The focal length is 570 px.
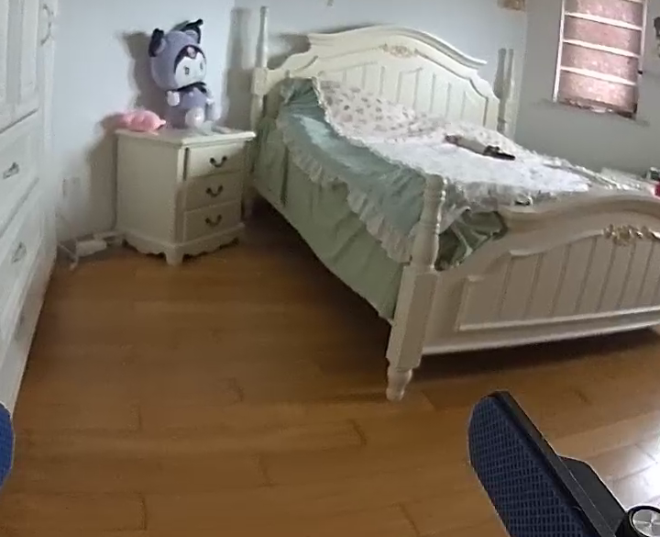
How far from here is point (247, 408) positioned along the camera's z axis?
1585 millimetres

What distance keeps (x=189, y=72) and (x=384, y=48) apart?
1374mm

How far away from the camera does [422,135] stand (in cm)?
327.3

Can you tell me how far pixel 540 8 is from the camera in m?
3.671

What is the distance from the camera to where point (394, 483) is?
1364 mm

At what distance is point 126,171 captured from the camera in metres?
2.564

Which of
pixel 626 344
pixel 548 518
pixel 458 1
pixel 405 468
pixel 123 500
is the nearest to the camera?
pixel 548 518

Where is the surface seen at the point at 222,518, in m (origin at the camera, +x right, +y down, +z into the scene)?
(-0.223, 0.558, 1.160)

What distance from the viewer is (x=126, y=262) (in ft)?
8.175

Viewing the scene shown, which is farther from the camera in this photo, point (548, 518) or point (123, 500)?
point (123, 500)

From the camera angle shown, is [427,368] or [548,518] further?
[427,368]

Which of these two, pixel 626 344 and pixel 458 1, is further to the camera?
pixel 458 1

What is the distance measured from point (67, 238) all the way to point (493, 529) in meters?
2.184

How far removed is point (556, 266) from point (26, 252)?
1714 millimetres

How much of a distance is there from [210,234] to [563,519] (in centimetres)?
274.1

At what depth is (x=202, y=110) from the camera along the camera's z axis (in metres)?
2.690

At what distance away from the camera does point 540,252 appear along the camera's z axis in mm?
1787

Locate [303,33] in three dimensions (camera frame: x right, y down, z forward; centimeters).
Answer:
(-12.6, -143.7, 327.1)

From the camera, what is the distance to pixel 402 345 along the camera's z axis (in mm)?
1674

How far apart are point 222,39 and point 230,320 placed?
1796mm

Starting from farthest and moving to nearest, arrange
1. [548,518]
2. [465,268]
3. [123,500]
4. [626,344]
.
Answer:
1. [626,344]
2. [465,268]
3. [123,500]
4. [548,518]

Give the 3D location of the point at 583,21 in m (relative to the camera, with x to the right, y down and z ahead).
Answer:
(1.939, -1.760, 3.602)

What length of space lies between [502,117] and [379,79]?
101.5cm
